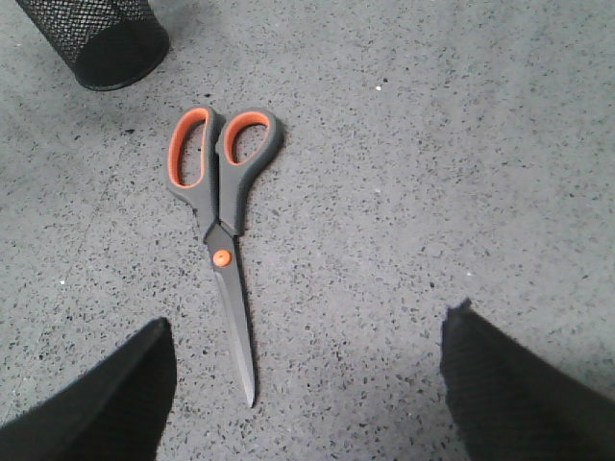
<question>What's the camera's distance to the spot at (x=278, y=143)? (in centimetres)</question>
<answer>It's about 30.6 cm away.</answer>
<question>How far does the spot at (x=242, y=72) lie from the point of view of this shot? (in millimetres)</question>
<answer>I'd say 357 mm.</answer>
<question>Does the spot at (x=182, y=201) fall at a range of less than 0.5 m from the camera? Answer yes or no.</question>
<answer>yes</answer>
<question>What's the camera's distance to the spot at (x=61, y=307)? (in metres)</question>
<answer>That's 0.277 m.</answer>
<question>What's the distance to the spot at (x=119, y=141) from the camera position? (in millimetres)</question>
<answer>About 342 mm.</answer>
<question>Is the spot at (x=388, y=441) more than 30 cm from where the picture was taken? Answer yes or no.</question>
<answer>no</answer>
